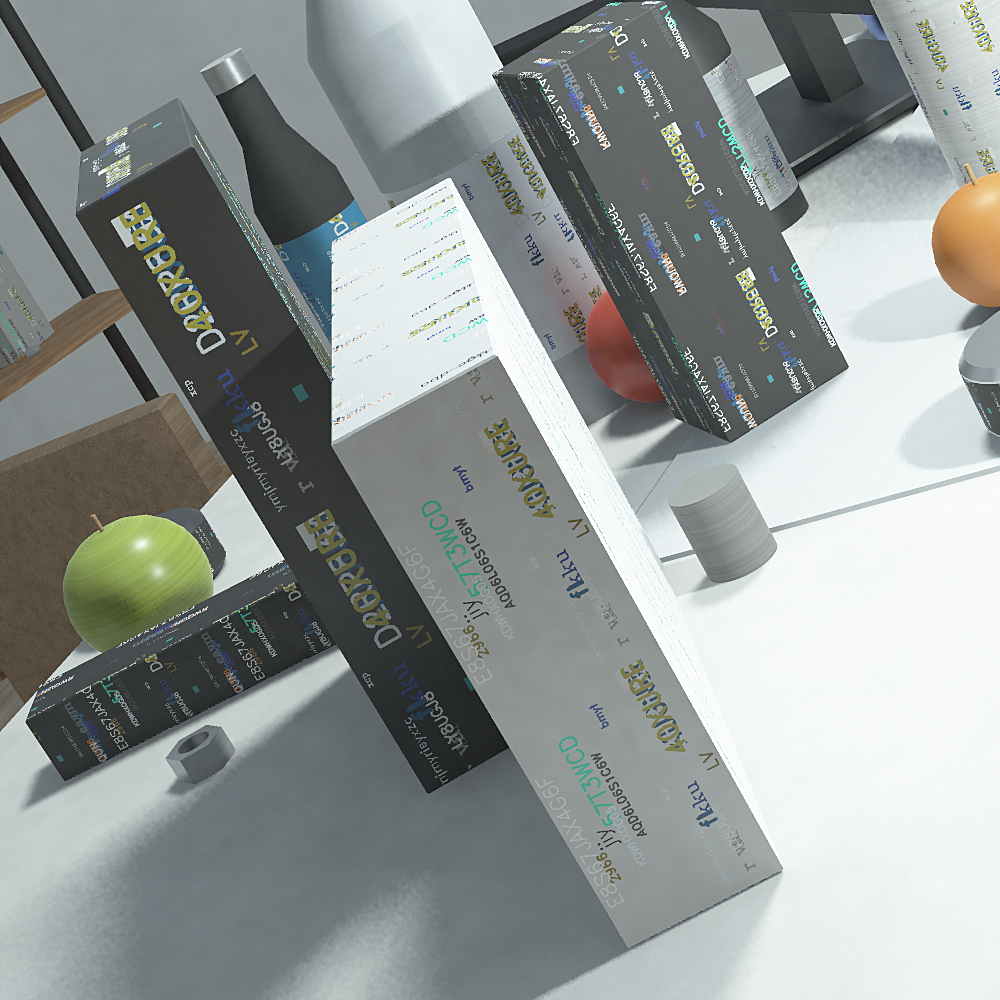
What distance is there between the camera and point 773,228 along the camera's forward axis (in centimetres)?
109.2

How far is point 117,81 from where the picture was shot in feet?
13.942

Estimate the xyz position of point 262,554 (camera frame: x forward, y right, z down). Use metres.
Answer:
(1.337, -0.135, 0.031)

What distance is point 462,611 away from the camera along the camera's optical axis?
0.715 m

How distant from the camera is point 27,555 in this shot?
2.649 meters

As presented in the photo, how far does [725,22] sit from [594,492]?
3.439m

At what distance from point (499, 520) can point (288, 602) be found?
0.443m

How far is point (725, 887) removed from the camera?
0.750 m

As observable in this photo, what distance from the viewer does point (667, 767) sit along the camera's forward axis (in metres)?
0.736

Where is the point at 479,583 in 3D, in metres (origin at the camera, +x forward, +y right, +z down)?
(0.712, -0.006, 0.025)

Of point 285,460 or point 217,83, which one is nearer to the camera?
point 285,460

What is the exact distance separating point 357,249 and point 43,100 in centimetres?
349.0

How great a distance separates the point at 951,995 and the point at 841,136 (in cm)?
89.4

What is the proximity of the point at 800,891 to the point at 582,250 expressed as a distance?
22.17 inches

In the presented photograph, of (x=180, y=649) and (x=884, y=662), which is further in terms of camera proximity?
(x=180, y=649)

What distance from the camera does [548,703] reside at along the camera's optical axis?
2.382 ft

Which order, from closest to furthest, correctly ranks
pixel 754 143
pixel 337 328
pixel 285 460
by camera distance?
pixel 337 328
pixel 285 460
pixel 754 143

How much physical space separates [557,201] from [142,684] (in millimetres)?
328

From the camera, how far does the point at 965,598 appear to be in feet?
2.799

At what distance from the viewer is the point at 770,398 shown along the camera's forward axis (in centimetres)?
110.8

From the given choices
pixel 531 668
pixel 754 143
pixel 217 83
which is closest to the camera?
pixel 531 668

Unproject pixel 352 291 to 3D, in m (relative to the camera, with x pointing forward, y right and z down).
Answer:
(0.865, -0.054, -0.076)
